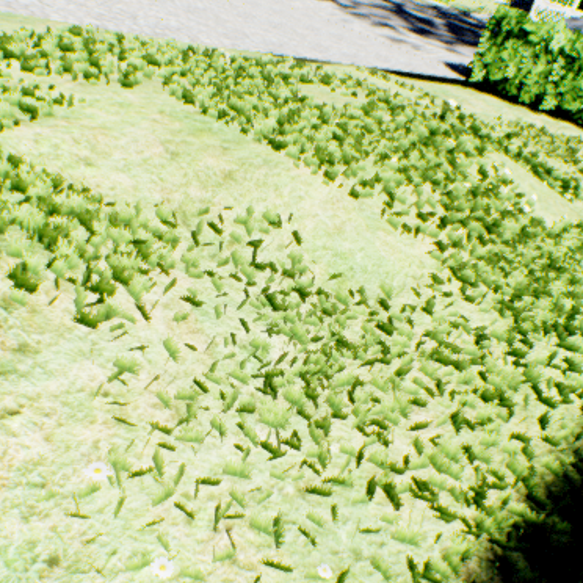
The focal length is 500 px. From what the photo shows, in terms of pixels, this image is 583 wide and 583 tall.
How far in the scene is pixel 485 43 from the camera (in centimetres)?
1430

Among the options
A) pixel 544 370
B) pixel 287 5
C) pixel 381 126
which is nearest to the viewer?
pixel 544 370

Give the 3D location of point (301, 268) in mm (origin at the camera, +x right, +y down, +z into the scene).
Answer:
(53, -121, 2975)

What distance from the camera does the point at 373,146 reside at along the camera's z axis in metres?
4.52

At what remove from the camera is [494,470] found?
2273 mm

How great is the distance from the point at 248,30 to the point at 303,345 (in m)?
10.1

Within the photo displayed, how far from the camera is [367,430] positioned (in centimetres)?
236

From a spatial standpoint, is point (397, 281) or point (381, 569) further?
point (397, 281)

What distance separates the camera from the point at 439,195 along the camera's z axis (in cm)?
439

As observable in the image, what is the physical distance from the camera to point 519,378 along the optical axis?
300 centimetres

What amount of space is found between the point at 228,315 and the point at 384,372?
3.01ft

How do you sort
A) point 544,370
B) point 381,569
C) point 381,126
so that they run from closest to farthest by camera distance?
1. point 381,569
2. point 544,370
3. point 381,126

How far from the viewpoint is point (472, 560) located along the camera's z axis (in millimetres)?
1925

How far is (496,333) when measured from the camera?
127 inches

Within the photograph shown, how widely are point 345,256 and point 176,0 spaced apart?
10758 millimetres

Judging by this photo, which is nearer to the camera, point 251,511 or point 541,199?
point 251,511

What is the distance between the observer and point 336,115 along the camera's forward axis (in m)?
5.12

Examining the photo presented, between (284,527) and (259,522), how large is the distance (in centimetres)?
11

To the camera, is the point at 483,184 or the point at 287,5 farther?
the point at 287,5

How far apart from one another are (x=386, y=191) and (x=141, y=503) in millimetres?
2782

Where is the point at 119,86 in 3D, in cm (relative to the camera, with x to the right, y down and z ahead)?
(-138, -161, 408)

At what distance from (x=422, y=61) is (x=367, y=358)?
1506cm

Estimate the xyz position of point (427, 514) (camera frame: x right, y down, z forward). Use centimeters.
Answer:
(56, 93, 205)
